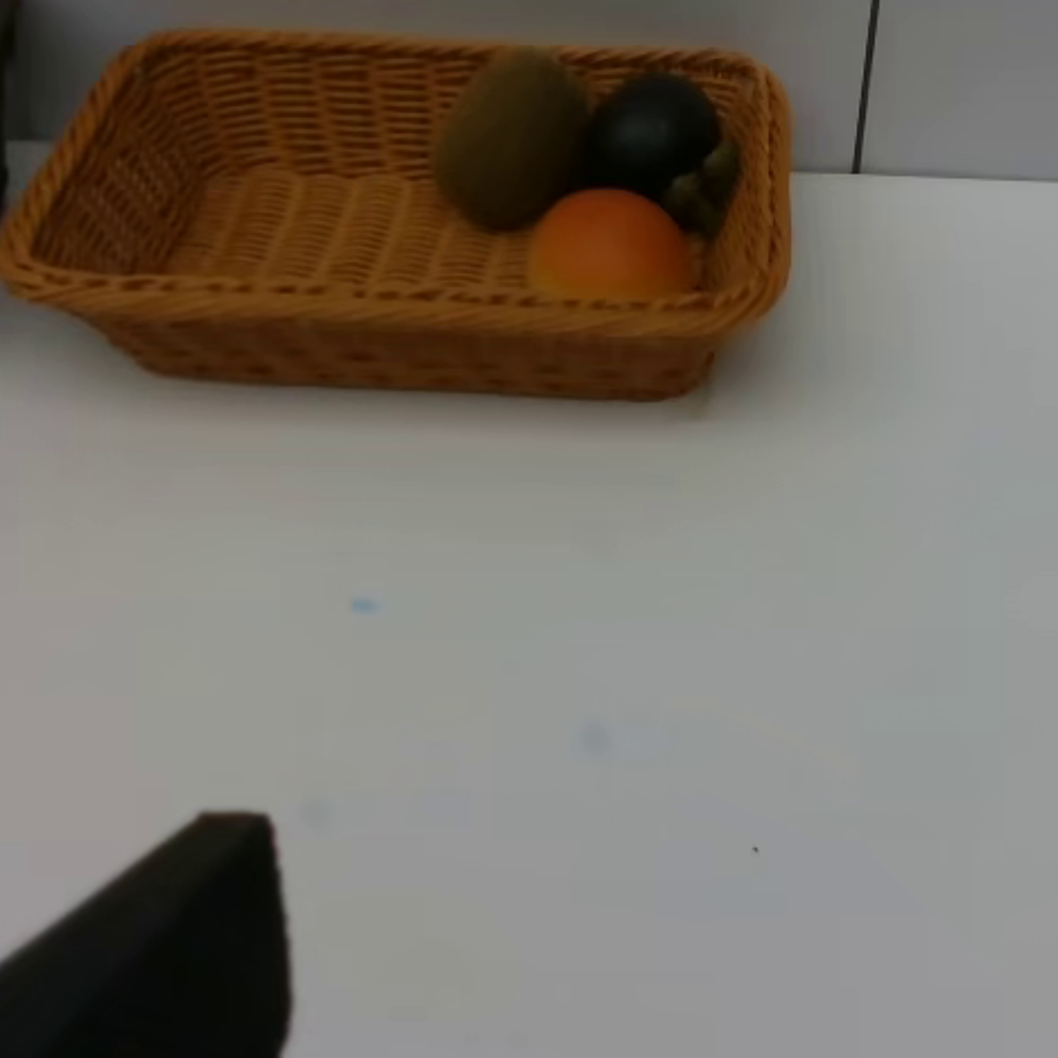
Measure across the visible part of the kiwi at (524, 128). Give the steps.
Physical size ≈ 8.0 cm
Edges: (455, 206), (572, 75)
Size in pixels = √((572 − 455)² + (206 − 75)²) = 176 px
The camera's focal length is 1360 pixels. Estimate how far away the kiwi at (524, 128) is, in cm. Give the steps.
Distance from the camera = focal length × physical size ÷ size in pixels = 1360 × 8.0 ÷ 176 = 61.8 cm
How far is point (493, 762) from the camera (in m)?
0.451
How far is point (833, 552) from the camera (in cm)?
52.2
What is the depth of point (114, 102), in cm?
60.8
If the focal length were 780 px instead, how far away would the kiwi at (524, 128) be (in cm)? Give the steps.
Distance from the camera = focal length × physical size ÷ size in pixels = 780 × 8.0 ÷ 176 = 35.5 cm
